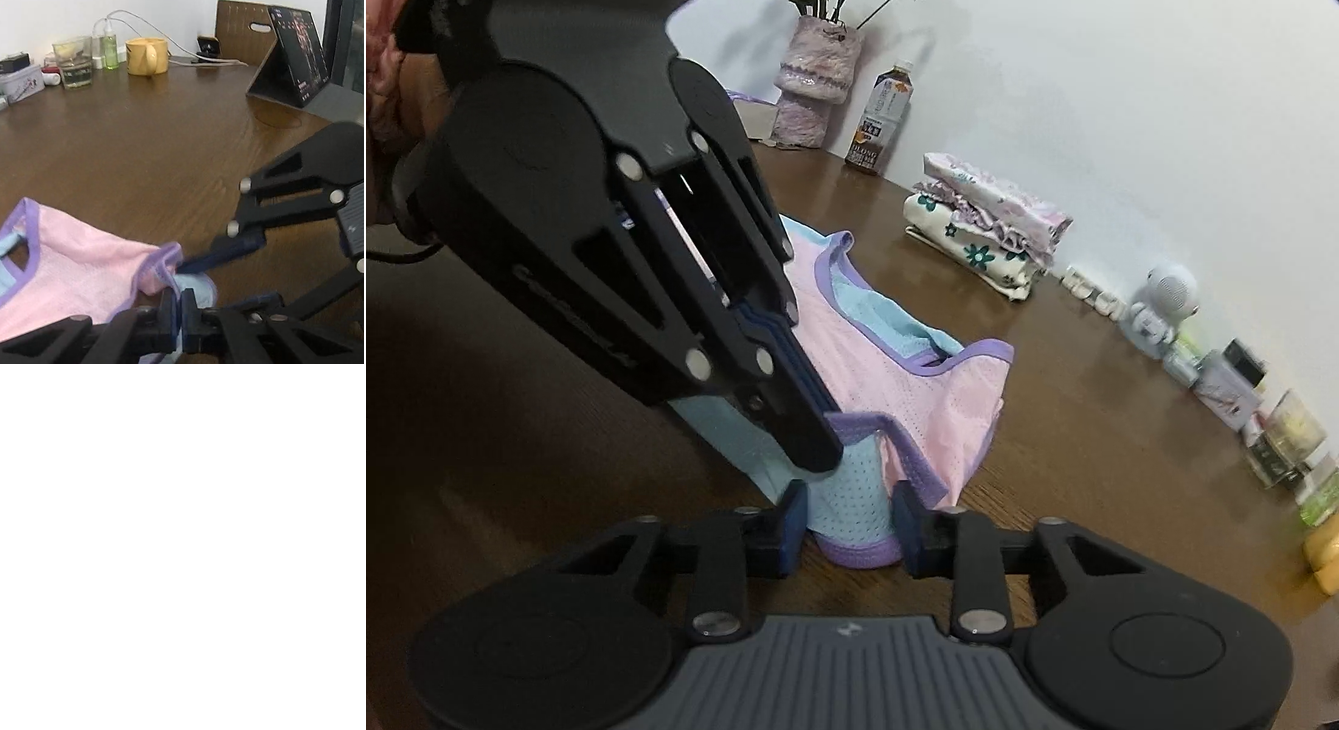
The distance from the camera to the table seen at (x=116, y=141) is 39.0 centimeters.
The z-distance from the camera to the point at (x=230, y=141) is 39.1 centimeters.
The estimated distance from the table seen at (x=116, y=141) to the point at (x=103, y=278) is 22.2 centimeters.
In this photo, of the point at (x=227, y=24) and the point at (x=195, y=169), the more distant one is the point at (x=227, y=24).
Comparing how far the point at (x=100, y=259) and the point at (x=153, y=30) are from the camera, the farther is the point at (x=153, y=30).
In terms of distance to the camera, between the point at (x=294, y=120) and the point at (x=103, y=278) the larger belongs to the point at (x=294, y=120).
